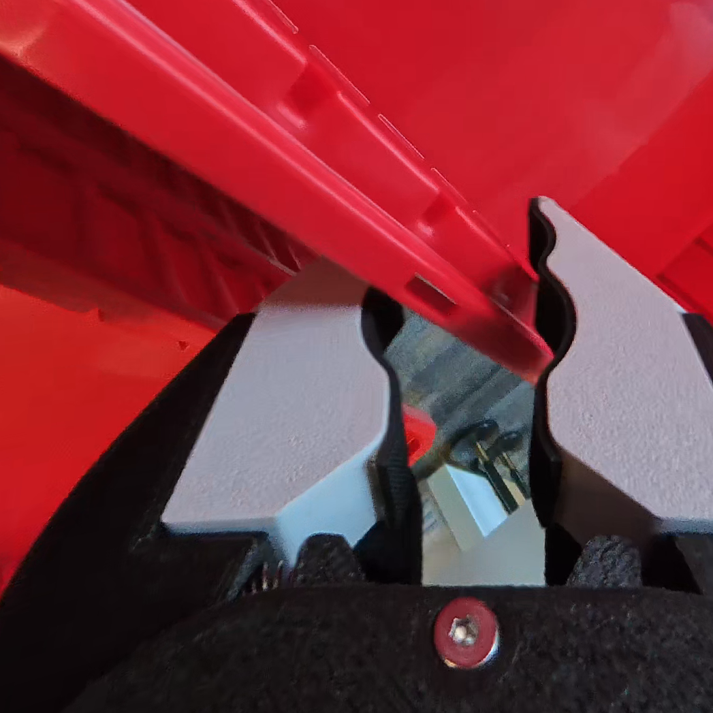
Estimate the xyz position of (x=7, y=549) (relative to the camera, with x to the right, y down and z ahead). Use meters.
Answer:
(-0.206, 0.112, 0.429)

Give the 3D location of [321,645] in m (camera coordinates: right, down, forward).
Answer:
(-0.002, 0.025, 0.057)

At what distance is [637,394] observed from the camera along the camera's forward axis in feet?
0.245

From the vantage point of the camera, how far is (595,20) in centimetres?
23.1

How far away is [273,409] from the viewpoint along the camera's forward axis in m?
0.084

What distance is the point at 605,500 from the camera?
0.066 m

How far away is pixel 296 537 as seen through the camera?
0.072m

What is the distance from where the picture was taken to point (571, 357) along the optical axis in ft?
0.268

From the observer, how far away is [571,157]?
0.292 meters

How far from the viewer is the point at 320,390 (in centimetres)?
8.5

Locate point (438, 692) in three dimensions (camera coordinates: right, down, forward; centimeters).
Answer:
(0.8, 2.8, 5.2)

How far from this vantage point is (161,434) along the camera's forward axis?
0.276 ft
